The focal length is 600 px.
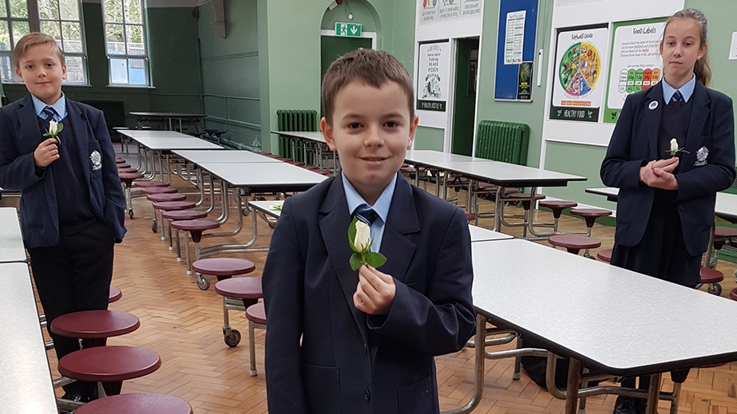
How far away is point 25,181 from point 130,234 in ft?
13.3

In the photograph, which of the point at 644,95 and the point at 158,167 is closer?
the point at 644,95

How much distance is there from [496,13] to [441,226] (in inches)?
310

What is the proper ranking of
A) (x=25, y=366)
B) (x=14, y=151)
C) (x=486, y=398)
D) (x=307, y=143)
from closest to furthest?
(x=25, y=366)
(x=14, y=151)
(x=486, y=398)
(x=307, y=143)

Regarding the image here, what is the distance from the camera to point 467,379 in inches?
120

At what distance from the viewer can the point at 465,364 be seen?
10.6 ft

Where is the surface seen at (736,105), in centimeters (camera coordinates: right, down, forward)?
(332, -91, 542)

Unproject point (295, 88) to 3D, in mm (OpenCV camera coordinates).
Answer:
(-1321, -2147, 10853)

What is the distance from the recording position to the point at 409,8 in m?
10.5

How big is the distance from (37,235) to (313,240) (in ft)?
5.18

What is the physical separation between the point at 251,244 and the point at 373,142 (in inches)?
159

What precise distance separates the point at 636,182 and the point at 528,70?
5.86m

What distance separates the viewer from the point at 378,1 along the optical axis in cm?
1088

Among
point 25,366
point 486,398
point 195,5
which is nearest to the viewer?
point 25,366

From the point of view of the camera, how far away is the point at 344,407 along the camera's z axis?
1.10m

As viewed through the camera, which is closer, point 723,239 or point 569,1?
point 723,239

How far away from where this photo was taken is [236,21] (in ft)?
42.2

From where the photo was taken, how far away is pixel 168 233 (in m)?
5.92

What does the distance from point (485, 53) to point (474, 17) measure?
620mm

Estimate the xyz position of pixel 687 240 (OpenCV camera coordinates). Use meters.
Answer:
(1.21, 0.13, 2.27)

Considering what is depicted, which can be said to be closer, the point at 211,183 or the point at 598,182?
the point at 211,183

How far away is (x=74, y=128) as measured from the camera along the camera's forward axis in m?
2.32

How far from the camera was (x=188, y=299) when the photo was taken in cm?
419
